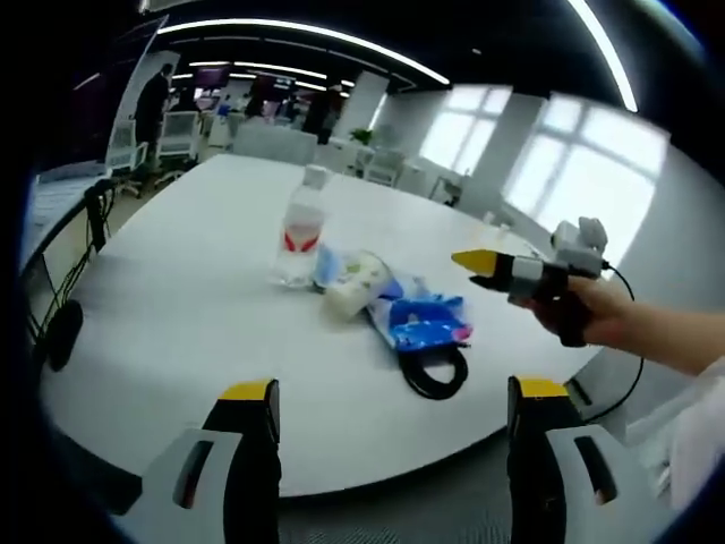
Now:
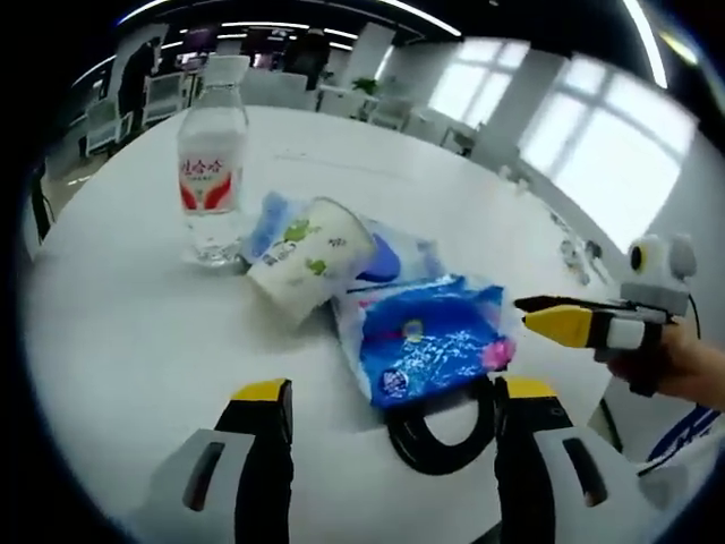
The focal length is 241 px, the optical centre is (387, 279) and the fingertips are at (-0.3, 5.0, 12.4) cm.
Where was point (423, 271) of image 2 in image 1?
[416, 293]
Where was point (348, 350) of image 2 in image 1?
[381, 329]
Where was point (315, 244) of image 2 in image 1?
[364, 274]
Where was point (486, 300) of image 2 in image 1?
[454, 306]
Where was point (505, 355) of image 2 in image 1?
[466, 333]
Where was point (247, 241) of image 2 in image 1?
[315, 273]
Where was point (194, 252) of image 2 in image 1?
[279, 277]
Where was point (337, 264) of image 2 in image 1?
[374, 285]
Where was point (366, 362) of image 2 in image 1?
[391, 331]
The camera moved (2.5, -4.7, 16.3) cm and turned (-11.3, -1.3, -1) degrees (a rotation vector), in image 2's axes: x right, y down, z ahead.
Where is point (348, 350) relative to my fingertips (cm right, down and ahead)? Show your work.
In image 1: (381, 329)
Lens distortion: small
With the camera's turn undone = (381, 329) rotated by (11.3, 1.3, 1) degrees = (386, 281)
Shift in y = 281 − 350 = -69 px
Pixels from centre = 281 − 279 = 2 px
Depth = (focal length × move down − pixels from centre × move ahead) ÷ shift = (241 × (-4.7) − 2 × 16.3) ÷ (-69) = (-1132.7 − 32.6) ÷ (-69) = -1165.3 ÷ (-69) = 16.9 cm
Right of the camera ≈ -2.8 cm
Down from the camera ≈ 5.2 cm
Offset = (right, down, depth) − fingertips = (-2.8, 5.2, 16.9) − (-0.3, 5.0, 12.4) = (-2.5, 0.2, 4.5) cm
If I closed now, would that point be between the fingertips? no
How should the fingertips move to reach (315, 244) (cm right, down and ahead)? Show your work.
In image 1: (364, 274)
Lens distortion: small
With the camera's turn undone = (364, 274) rotated by (11.3, 1.3, 1) degrees = (370, 225)
Shift in x = 370 − 315 = 55 px
Pixels from centre = 370 − 387 = -17 px
Depth = (focal length × move right − pixels from centre × move ahead) ÷ shift = (241 × 2.5 − (-17) × 16.3) ÷ 55 = (602.5 − (-277.1)) ÷ 55 = 879.6 ÷ 55 = 16.0 cm
Right of the camera = (x − centre x) × depth ÷ focal length = (315 − 387) × 16.0 ÷ 241 = -4.8 cm
Down from the camera = (y − centre y) × depth ÷ focal length = (244 − 279) × 16.0 ÷ 241 = -2.3 cm
Offset = (right, down, depth) − fingertips = (-4.8, -2.3, 16.0) − (-0.3, 5.0, 12.4) = (-4.5, -7.3, 3.6) cm
If I closed now, would that point be between the fingertips? no
